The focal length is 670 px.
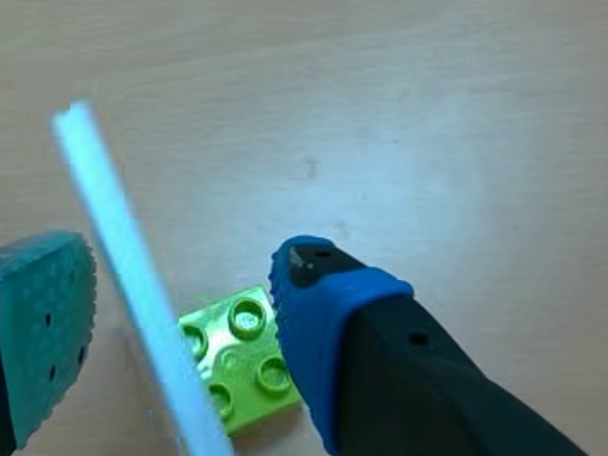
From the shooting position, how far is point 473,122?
9.08 inches

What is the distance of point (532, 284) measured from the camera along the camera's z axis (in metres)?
0.21

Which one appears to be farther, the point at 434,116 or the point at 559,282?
the point at 434,116

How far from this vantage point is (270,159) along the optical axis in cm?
21.8

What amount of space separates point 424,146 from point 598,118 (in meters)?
0.06

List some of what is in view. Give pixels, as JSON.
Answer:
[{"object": "leaf card", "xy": [135, 284]}]

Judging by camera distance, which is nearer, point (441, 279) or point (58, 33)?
point (441, 279)

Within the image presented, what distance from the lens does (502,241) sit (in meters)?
0.21

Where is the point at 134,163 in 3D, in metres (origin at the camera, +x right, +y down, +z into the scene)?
(-0.055, -0.021, 0.213)

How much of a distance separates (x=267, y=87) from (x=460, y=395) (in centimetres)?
17.1

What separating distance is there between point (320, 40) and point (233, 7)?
34mm

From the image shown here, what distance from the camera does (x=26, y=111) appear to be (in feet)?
0.71

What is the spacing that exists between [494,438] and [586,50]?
0.21 meters

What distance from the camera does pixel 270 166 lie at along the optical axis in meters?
0.22

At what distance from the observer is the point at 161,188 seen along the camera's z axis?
0.21 m

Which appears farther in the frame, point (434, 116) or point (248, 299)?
point (434, 116)

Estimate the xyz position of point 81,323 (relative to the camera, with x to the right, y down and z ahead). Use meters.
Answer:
(-0.041, 0.018, 0.119)

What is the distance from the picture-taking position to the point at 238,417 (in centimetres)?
16.5
